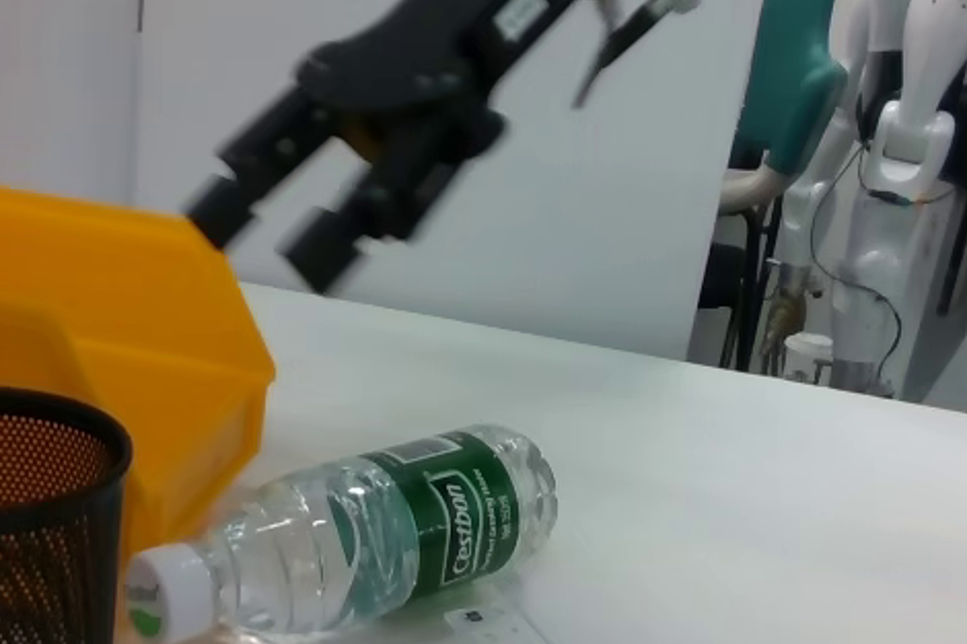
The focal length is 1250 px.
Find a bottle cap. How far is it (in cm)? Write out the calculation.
Pixel: (169, 579)
Edges: (161, 548), (180, 641)
Apparent size = √((180 − 161)² + (641 − 548)²) = 95 px
Real size ≈ 3.0 cm
Depth = focal length × real size ÷ apparent size = 1250 × 3.0 ÷ 95 = 39.5 cm
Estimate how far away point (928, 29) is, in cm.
173.0
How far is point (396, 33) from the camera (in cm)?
41.9
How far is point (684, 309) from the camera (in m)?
0.835
